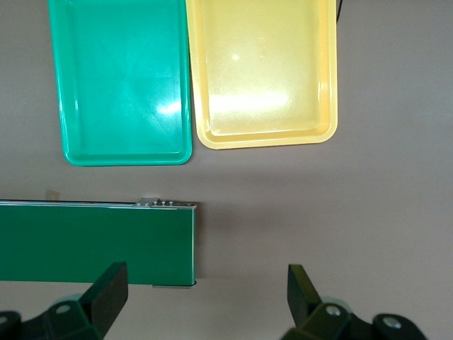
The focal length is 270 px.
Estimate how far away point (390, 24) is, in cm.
50.9
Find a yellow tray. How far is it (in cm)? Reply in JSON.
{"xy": [263, 54], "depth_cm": 52.0}
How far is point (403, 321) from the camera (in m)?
0.095
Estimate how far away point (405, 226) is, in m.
0.560
